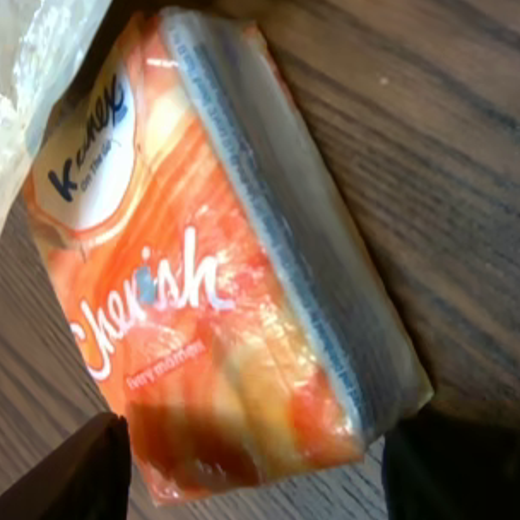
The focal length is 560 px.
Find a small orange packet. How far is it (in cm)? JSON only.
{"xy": [238, 329], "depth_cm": 8.3}
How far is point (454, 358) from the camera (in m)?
0.09
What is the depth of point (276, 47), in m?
0.10
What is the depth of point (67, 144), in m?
0.10
